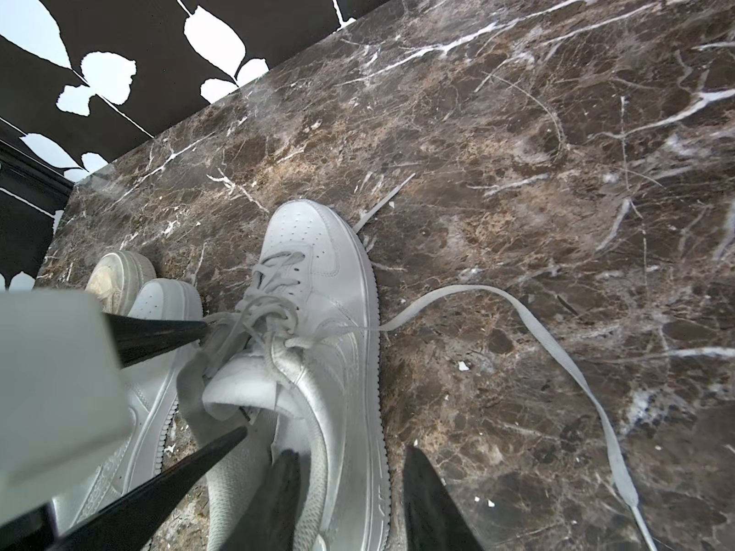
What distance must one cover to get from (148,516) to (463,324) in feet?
0.688

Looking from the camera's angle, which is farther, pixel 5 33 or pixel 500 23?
pixel 5 33

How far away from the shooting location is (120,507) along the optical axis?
0.333ft

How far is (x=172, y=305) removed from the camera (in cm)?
32.0

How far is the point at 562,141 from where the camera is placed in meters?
0.268

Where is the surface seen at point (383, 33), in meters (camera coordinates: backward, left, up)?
(-0.421, -0.020, 0.299)

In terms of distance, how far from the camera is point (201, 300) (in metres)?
0.359

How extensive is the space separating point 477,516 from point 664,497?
0.315 feet

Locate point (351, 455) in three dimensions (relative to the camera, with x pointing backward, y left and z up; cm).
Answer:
(-17.7, 1.0, -9.8)

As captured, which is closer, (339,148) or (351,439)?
(351,439)

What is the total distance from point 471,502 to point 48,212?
0.963 meters

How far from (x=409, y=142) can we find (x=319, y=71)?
0.717 feet

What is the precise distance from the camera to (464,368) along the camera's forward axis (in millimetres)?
229

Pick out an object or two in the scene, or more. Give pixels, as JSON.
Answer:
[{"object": "loose lace", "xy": [552, 347]}]

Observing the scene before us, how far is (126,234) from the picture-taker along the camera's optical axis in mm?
499

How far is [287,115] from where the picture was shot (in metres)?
0.439

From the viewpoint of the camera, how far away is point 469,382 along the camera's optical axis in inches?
8.84

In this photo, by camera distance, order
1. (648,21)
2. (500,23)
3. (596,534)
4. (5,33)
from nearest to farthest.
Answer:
1. (596,534)
2. (648,21)
3. (500,23)
4. (5,33)
